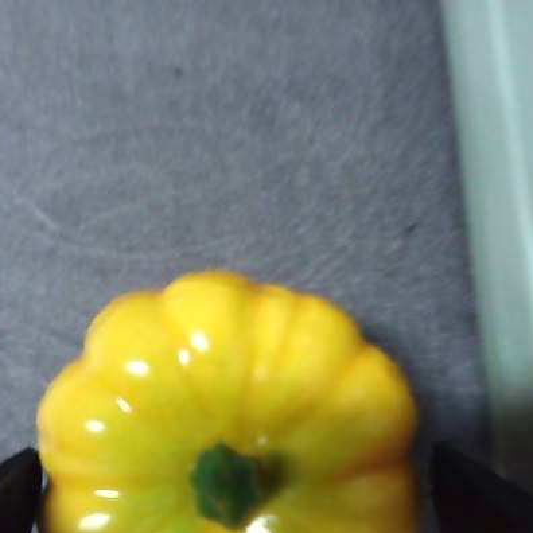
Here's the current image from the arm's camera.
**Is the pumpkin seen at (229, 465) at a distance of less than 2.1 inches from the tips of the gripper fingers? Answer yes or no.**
Yes

